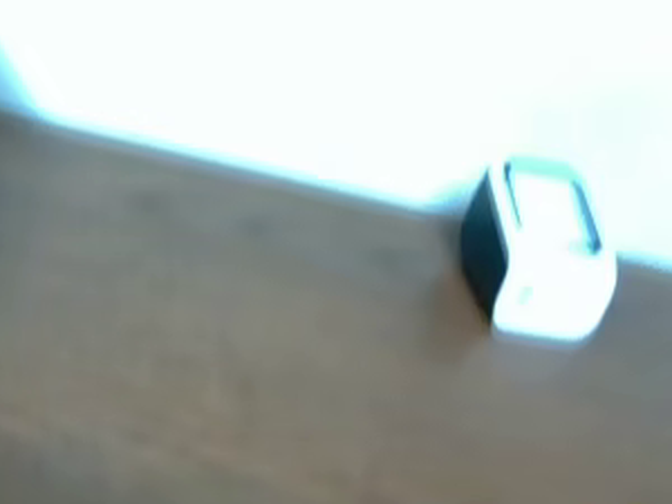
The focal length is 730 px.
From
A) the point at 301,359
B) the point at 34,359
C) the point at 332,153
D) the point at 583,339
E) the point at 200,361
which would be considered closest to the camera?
the point at 34,359

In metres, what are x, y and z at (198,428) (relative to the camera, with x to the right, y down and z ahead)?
(-0.074, 0.095, 0.379)

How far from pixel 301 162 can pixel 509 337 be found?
22.5 centimetres

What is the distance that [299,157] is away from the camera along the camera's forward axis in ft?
2.08

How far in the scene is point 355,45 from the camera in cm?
58.5

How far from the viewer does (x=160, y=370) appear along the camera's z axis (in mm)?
403

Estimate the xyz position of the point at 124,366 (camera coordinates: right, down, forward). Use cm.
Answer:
(-12.0, 6.4, 39.6)

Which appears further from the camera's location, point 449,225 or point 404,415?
point 449,225

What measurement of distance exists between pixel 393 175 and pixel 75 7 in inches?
11.69

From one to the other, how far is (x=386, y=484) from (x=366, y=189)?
321 millimetres

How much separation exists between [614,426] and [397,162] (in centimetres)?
27.2

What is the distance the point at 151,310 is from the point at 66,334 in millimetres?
60

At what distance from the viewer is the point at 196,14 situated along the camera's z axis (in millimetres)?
556

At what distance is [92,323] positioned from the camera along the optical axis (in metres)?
0.41

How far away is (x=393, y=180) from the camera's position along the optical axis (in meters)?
0.66

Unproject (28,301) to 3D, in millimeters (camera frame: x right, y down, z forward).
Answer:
(-184, 29, 412)

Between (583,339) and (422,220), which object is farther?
(422,220)

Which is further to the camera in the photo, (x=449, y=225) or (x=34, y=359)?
(x=449, y=225)

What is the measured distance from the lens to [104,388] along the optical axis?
1.237 ft

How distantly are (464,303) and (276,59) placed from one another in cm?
23.9

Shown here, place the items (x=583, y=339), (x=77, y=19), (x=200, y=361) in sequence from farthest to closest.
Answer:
(x=583, y=339), (x=77, y=19), (x=200, y=361)

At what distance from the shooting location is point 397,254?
60.1 cm

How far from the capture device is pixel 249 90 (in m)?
0.59
